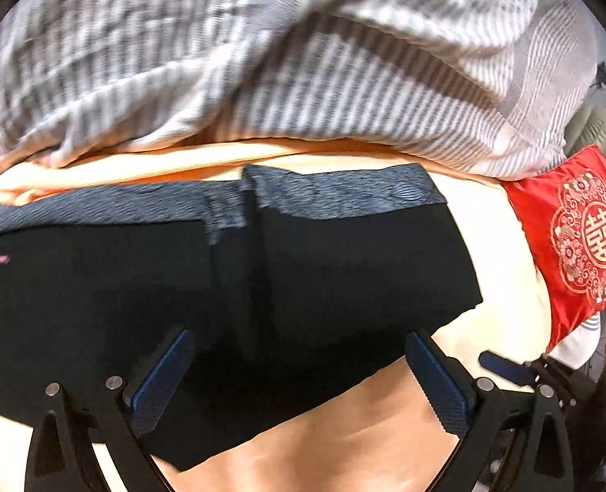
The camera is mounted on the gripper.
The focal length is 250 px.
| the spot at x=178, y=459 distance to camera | 13 cm |
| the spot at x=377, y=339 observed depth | 21 cm |
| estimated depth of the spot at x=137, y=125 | 17 cm |
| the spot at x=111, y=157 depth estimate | 18 cm |
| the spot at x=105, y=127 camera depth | 15 cm |
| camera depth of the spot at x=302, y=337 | 19 cm |
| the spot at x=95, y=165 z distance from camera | 17 cm |
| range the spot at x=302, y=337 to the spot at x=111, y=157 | 24 cm |
